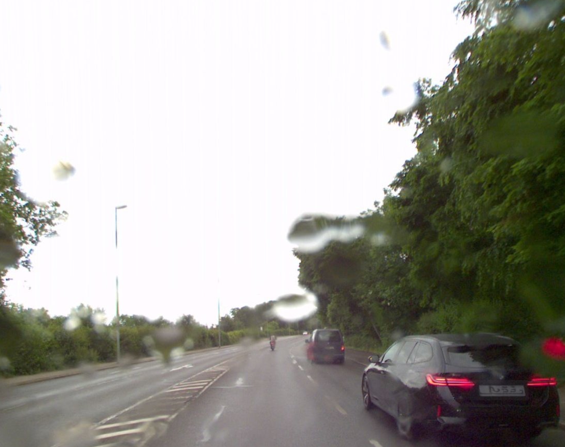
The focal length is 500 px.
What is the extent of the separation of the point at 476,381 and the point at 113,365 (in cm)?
2622

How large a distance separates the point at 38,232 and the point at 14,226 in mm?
3297

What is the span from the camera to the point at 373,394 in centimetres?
929

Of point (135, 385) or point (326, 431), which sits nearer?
point (326, 431)

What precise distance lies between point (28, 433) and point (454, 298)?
1584 centimetres

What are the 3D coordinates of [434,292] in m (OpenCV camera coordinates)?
(6.21, 2.86, 20.85)

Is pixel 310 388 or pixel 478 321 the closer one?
pixel 310 388

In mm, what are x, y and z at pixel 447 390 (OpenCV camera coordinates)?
(1997, 1998, 5947)

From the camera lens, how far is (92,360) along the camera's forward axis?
29.7 meters

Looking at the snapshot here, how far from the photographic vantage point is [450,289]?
785 inches

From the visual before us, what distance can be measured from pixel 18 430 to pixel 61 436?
130cm

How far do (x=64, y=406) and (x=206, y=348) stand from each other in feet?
182

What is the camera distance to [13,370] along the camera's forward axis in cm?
2033

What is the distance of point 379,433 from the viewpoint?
734cm

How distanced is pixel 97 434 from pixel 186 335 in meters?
50.9

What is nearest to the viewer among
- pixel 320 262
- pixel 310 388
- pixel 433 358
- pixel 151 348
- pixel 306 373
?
pixel 433 358

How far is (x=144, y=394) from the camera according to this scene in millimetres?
12537

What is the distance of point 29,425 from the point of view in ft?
27.5

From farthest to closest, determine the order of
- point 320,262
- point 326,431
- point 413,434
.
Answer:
point 320,262 > point 326,431 > point 413,434

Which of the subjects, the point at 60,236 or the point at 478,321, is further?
the point at 60,236

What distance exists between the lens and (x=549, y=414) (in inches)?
230

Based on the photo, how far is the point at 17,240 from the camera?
19533mm

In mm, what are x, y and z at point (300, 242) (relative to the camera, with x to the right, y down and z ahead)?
(1316, 1577, 38172)
